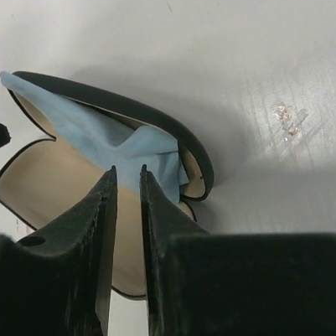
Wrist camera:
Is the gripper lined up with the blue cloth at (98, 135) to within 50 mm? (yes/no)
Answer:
yes
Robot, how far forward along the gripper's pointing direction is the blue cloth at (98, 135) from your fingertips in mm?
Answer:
36 mm
